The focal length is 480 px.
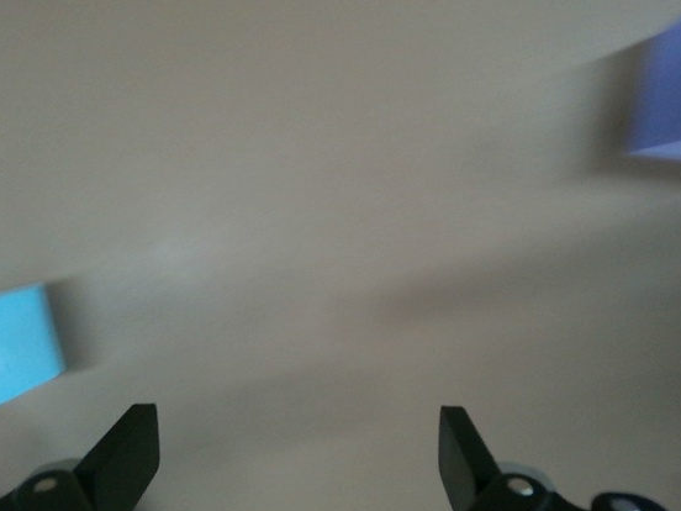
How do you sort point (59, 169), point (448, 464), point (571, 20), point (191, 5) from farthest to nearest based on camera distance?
point (59, 169) → point (191, 5) → point (571, 20) → point (448, 464)

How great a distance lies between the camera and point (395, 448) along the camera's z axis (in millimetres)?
288

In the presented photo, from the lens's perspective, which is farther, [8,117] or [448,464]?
[8,117]

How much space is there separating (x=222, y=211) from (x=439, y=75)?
0.14m

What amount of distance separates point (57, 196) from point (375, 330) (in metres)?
0.22

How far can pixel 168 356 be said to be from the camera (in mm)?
299

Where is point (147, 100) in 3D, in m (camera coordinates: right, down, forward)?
(-0.116, -0.093, 0.281)

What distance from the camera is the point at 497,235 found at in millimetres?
266

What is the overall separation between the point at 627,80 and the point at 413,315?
0.17 m

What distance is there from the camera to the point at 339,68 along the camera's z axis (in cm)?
26.5

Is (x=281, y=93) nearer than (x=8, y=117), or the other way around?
(x=281, y=93)

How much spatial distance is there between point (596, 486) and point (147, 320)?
0.931ft

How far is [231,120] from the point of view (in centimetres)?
27.6

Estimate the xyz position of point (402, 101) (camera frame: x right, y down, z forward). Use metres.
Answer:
(0.034, -0.085, 0.264)

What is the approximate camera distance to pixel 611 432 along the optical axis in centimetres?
27.0

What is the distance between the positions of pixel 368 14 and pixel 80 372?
0.28 meters

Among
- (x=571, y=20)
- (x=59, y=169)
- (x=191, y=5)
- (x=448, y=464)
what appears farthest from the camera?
(x=59, y=169)

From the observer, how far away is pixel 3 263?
30.7 centimetres

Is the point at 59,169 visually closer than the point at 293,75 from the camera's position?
No

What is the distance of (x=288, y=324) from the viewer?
0.29m

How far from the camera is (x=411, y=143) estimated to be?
26.6 centimetres

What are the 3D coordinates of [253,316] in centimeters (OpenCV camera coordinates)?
(-5.3, 3.7, 28.9)

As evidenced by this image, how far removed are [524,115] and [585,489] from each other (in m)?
0.21
